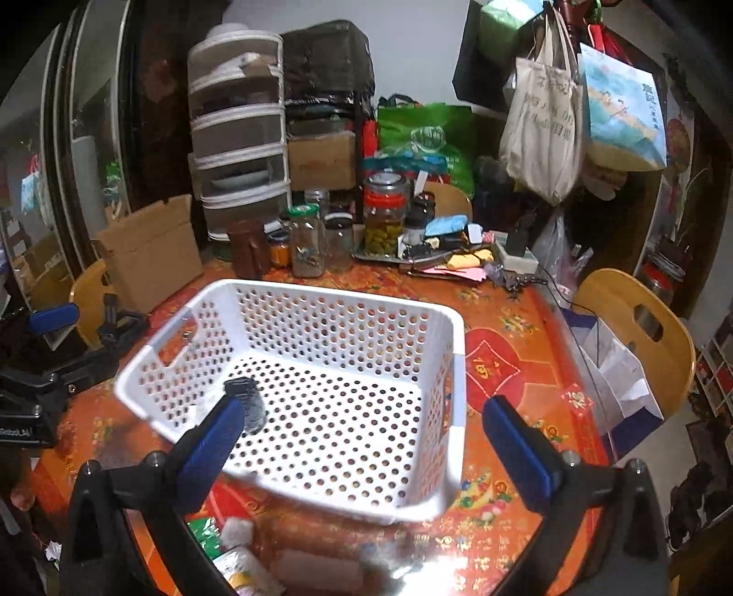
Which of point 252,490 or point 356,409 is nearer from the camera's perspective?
point 252,490

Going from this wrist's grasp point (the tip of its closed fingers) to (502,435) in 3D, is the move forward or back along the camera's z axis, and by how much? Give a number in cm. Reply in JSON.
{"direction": "back", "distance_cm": 4.2}

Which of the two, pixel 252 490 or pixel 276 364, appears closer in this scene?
pixel 252 490

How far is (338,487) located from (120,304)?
1.893ft

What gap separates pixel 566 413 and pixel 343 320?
33.2 cm

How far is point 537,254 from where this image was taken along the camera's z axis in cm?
71.3

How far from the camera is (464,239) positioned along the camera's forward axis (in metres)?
0.598

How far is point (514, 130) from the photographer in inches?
22.06

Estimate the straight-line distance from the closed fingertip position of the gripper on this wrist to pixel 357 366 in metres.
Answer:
0.227

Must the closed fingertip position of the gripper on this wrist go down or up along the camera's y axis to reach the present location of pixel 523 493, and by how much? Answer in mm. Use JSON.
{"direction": "down", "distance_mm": 20}

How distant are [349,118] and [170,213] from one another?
0.706 metres

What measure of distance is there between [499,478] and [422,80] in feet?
4.768

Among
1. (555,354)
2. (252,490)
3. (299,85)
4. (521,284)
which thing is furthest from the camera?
(299,85)

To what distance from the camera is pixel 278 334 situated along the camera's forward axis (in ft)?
1.208

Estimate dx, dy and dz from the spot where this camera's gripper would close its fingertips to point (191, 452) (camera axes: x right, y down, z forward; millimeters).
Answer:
(-54, 6, -61)

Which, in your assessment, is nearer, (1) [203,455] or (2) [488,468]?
(1) [203,455]

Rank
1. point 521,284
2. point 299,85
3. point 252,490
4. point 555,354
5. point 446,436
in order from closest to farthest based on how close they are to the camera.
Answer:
1. point 446,436
2. point 252,490
3. point 555,354
4. point 521,284
5. point 299,85

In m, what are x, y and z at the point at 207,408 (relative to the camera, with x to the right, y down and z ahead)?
(-0.200, 0.119, 0.310)

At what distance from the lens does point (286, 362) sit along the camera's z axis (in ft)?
1.237

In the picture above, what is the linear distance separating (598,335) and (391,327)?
20.44 inches

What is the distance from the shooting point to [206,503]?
0.219 m

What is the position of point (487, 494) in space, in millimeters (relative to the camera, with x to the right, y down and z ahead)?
(130, 188, 231)

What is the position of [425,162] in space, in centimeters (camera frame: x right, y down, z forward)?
(22.8, -55.7, 90.2)

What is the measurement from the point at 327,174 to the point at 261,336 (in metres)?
0.774

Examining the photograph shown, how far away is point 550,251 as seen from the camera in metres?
0.677

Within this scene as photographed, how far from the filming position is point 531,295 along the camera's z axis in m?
0.532

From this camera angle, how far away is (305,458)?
264 mm
